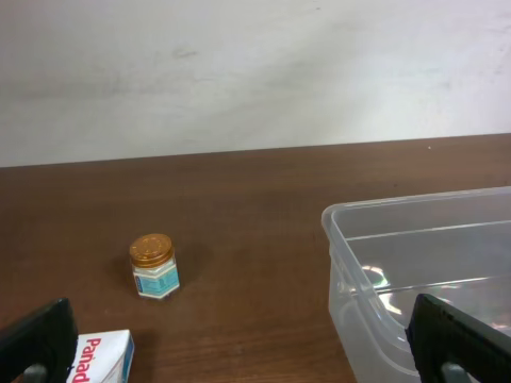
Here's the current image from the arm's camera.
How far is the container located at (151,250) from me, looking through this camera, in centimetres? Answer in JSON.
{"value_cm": 30.8}

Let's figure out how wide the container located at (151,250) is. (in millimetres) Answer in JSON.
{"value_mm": 38}

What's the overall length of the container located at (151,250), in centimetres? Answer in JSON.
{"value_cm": 6.0}

